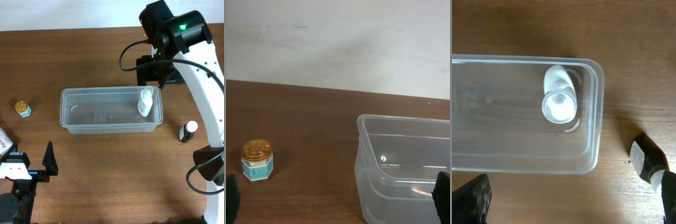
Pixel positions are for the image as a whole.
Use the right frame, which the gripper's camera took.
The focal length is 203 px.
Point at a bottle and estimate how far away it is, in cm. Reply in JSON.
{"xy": [559, 101], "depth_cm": 19.0}
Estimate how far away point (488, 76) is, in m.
0.310
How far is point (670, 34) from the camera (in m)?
0.289
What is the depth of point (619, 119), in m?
0.325
